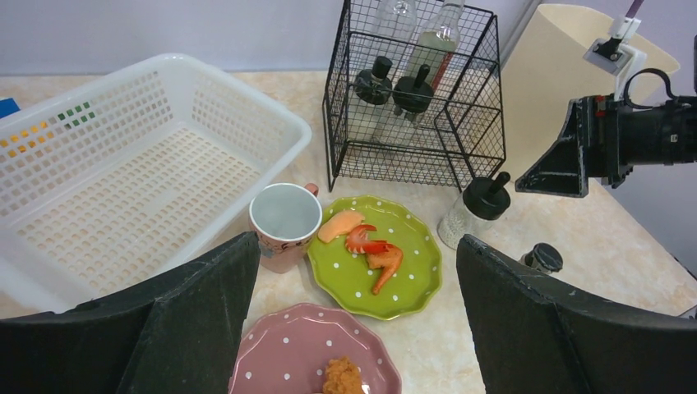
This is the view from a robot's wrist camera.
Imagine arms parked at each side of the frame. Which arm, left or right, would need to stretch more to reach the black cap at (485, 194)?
left

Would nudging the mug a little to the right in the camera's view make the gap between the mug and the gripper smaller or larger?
smaller

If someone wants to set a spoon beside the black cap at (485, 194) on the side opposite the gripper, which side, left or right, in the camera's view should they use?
right

